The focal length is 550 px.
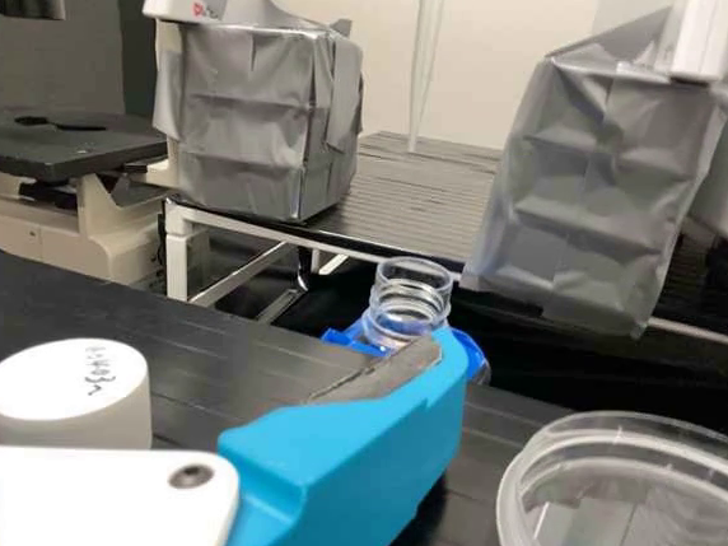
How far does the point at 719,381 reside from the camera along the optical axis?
0.375m

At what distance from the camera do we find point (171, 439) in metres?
0.173

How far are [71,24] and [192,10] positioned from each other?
0.836m

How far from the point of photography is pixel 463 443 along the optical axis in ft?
0.590

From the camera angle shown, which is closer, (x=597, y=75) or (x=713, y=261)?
(x=597, y=75)

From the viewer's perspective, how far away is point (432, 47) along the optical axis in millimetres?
278

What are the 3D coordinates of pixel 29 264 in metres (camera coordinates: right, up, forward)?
(-0.163, 0.004, 0.277)

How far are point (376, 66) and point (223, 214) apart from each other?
0.738 metres

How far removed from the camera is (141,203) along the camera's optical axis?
43.3 centimetres

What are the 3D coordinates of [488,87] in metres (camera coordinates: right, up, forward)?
(0.216, 0.323, 0.969)

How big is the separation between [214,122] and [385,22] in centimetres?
74.6

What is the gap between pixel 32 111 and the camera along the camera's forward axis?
1.639ft

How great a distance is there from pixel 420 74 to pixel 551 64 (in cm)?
6.2

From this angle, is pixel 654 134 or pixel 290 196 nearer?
pixel 654 134

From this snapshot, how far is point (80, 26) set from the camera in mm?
1016

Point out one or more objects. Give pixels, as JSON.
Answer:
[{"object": "white cap", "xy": [65, 392]}]

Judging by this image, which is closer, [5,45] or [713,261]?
[713,261]

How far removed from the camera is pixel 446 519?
0.492ft
